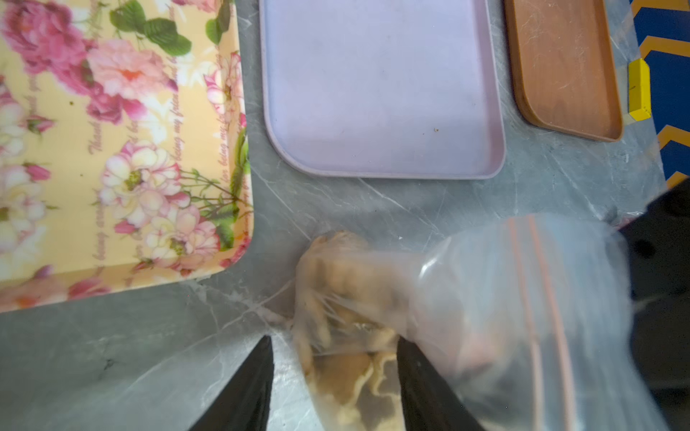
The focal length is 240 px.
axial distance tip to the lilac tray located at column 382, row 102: 0.145 metres
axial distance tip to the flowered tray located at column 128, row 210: 0.047 metres
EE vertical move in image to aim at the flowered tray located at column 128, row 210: up
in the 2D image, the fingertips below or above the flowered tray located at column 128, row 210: below
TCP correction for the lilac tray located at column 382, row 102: right: 0.035 metres, up: 0.074 metres
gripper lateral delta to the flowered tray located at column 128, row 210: left: 0.106 metres
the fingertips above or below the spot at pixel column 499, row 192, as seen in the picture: below
